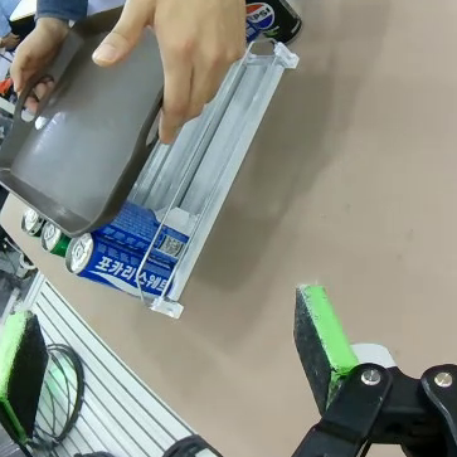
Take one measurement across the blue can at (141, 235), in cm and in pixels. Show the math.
Real span ≈ 4.9 cm
Edge pixels: (135, 249), (153, 212)
Span in the image = √((153 − 135)² + (249 − 212)²) = 41 px
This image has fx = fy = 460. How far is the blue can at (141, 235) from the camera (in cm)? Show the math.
Depth = focal length × real span ÷ span in the image = 460 × 4.9 ÷ 41 = 55.0 cm
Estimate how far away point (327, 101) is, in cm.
53.7
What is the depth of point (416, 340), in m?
0.357
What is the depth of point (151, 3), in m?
0.368
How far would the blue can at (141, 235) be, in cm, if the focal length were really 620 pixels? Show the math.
Depth = focal length × real span ÷ span in the image = 620 × 4.9 ÷ 41 = 74.1 cm
